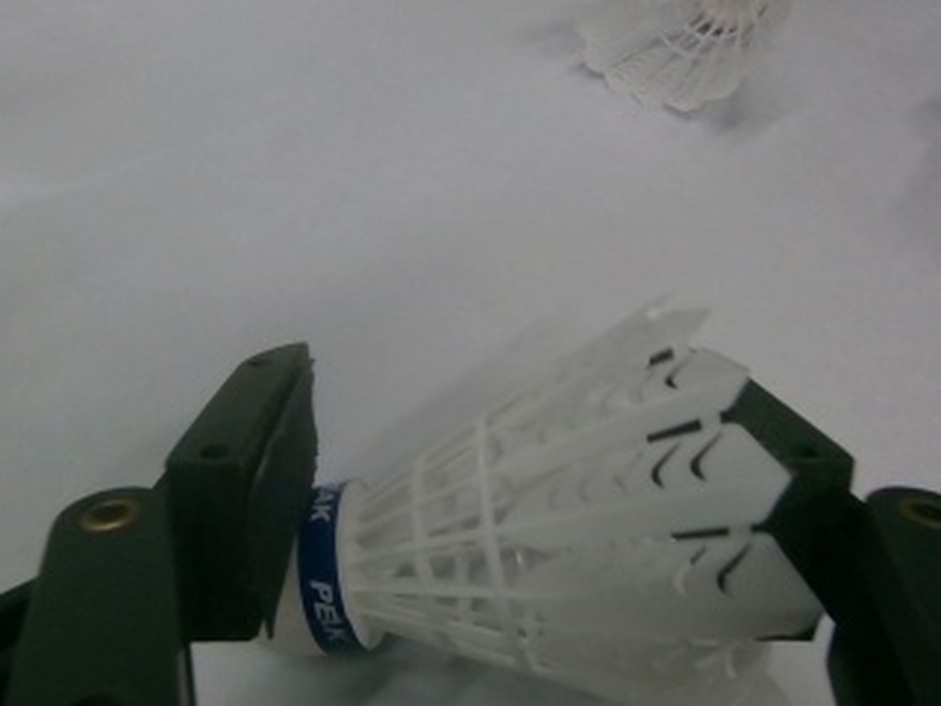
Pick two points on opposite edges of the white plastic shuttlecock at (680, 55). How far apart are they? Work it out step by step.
Actual size ≈ 6.3 cm
Edge pixels: (586, 55), (757, 55)
Apparent size = 757 − 586 = 171 px
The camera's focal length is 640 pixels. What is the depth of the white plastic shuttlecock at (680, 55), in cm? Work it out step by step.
Depth = focal length × actual size / apparent size = 640 × 6.3 / 171 = 23.6 cm
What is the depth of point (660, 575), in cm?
7.2
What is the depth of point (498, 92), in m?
0.215
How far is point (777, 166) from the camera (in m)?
0.194
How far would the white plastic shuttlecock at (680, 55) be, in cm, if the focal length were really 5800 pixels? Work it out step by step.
Depth = focal length × actual size / apparent size = 5800 × 6.3 / 171 = 213.7 cm
